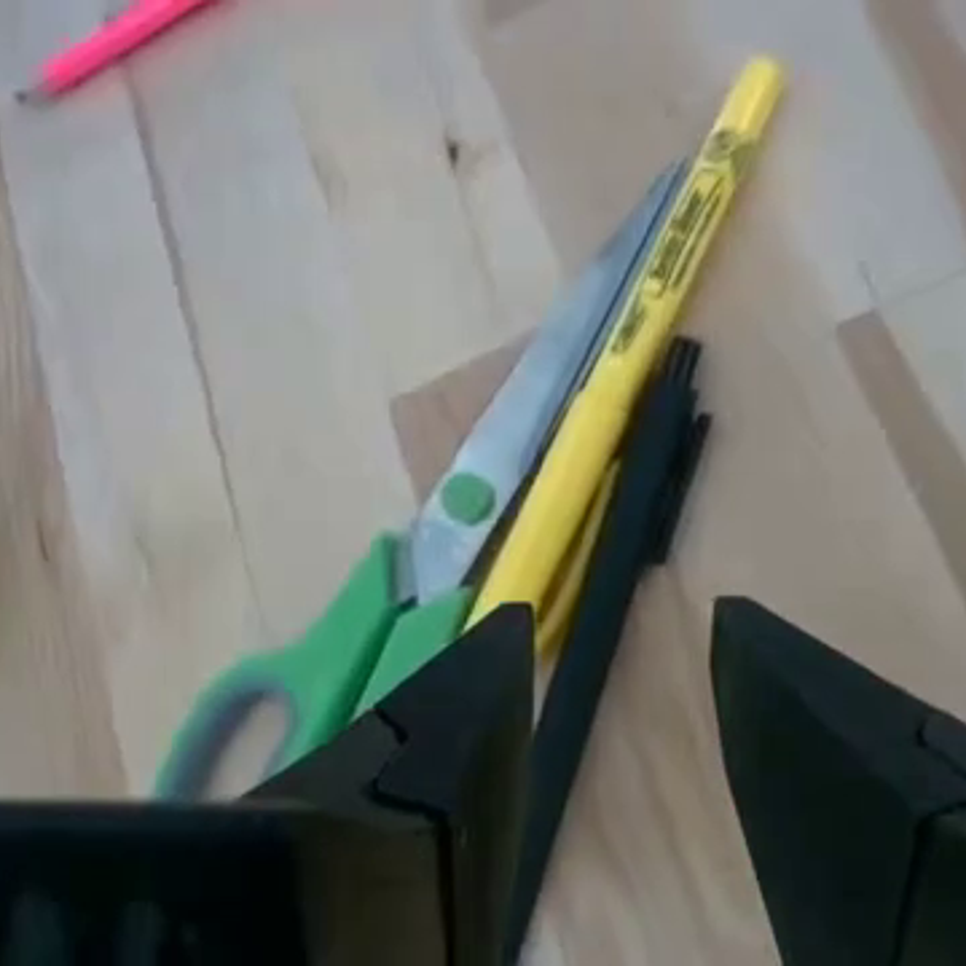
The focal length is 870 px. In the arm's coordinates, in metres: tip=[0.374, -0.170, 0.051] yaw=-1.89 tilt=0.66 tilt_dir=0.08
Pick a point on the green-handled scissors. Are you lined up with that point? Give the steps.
Green-handled scissors: at (390, 621)
Where the gripper would land if it went straight down: (691, 667)
Offset right in the picture ≈ -0.059 m
Offset up in the picture ≈ 0.011 m
Picture right, in the arm's axes = (cos(yaw), sin(yaw)) = (cos(-1.89), sin(-1.89)) = (-0.314, -0.949)
Picture up, in the arm's axes = (-sin(yaw), cos(yaw)) = (0.949, -0.314)
Move = offset right × picture right + offset up × picture up = -0.059 × (-0.314, -0.949) + 0.011 × (0.949, -0.314) = (0.029, 0.053) m
Target = tip + move = (0.374, -0.170) + (0.029, 0.053) = (0.403, -0.117) m
Distance to move = √(0.029² + 0.053²) = 0.060 m
Lined up (within 0.02 m)? 0.060 ≥ 0.02, so no
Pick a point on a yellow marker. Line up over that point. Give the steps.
Yellow marker: at (586, 441)
Where the gripper would land if it went straight down: (691, 667)
Offset right in the picture ≈ -0.016 m
Offset up in the picture ≈ 0.043 m
Picture right, in the arm's axes = (cos(yaw), sin(yaw)) = (cos(-1.89), sin(-1.89)) = (-0.314, -0.949)
Picture up, in the arm's axes = (-sin(yaw), cos(yaw)) = (0.949, -0.314)
Move = offset right × picture right + offset up × picture up = -0.016 × (-0.314, -0.949) + 0.043 × (0.949, -0.314) = (0.046, 0.002) m
Target = tip + move = (0.374, -0.170) + (0.046, 0.002) = (0.420, -0.168) m
Distance to move = √(0.046² + 0.002²) = 0.046 m
Lined up already (within 0.02 m)? 0.046 ≥ 0.02, so no
